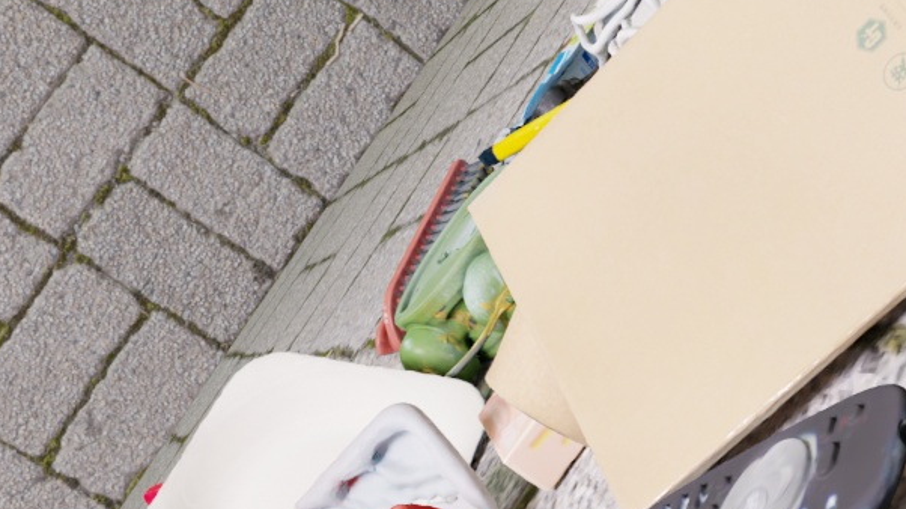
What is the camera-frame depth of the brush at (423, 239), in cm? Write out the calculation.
Edge pixels: (473, 161), (376, 351)
Real span parallel to the image plane ≈ 14.4 cm
Span in pixels = √((473 - 376)² + (351 - 161)²) = 213 px
Focal length ≈ 1380 px
Depth = focal length · real span / span in pixels = 1380 · 14.4 / 213 = 93.3 cm
